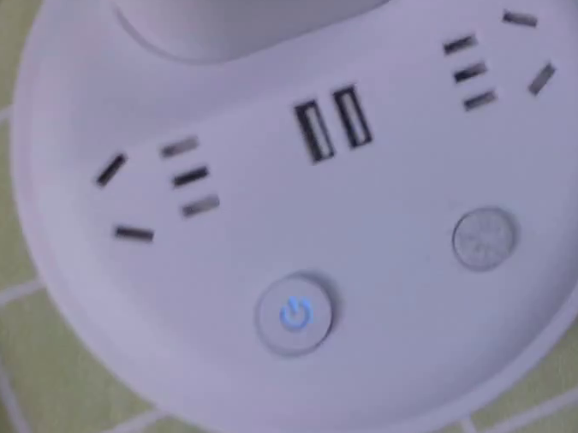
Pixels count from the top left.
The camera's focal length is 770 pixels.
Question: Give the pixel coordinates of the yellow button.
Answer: I don't see the yellow button anywhere in the frame.

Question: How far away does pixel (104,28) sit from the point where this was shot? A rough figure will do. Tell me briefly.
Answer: Looks like 17 cm.

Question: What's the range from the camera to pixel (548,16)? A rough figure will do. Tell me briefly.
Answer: Roughly 17 cm from the viewpoint.

